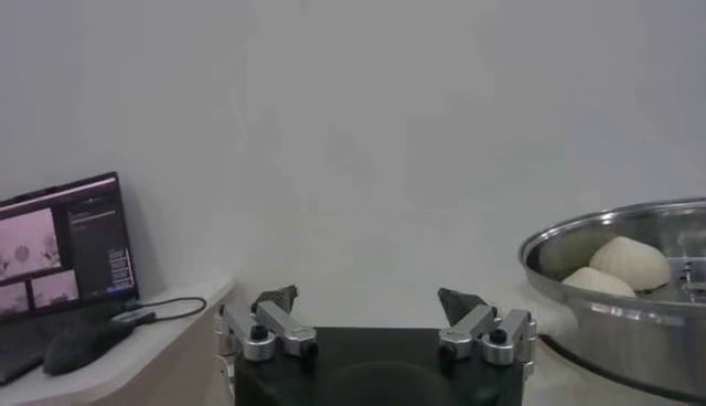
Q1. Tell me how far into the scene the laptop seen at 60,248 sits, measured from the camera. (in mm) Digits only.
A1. 739

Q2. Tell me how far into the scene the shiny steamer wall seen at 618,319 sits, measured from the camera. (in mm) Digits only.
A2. 276

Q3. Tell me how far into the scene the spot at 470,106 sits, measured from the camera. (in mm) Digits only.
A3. 648

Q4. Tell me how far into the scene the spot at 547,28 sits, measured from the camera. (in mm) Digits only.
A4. 620

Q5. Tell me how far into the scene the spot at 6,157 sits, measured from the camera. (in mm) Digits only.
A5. 773

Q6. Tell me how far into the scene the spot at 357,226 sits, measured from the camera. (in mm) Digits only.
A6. 690

